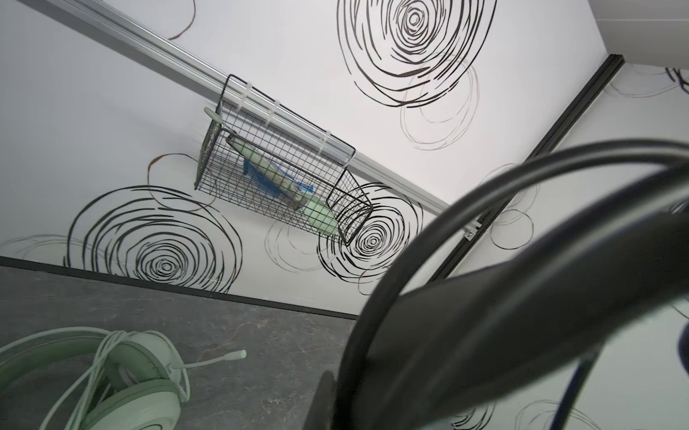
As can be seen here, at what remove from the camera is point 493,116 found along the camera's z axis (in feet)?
2.269

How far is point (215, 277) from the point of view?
0.664m

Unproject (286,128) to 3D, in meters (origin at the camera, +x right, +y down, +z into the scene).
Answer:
(-0.105, -0.147, 0.510)

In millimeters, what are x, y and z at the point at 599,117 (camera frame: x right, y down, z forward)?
(666, -239, 721)

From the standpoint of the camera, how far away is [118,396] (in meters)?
0.323

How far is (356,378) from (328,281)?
735mm

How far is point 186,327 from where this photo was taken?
1.769 feet

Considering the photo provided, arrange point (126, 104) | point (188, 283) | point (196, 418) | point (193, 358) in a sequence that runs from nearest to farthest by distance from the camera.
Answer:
point (196, 418) → point (126, 104) → point (193, 358) → point (188, 283)

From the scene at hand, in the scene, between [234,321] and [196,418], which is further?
[234,321]

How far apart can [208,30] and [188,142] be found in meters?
0.179

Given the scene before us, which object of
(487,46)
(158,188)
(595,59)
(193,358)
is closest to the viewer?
(193,358)

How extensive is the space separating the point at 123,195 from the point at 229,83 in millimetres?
290

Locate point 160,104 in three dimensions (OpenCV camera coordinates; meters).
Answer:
(-0.309, -0.172, 0.471)

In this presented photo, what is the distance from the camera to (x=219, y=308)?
0.617 metres

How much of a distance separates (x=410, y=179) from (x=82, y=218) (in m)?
0.689

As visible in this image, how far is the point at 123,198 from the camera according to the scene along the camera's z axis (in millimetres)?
523

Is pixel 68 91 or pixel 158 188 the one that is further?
pixel 158 188

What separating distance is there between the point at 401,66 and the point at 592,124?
1.869ft

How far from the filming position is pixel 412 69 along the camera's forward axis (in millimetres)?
568

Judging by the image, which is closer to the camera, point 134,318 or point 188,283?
point 134,318

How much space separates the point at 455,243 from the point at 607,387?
0.460 metres

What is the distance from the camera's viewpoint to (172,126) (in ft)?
1.619

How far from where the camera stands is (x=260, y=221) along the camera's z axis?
2.106 feet
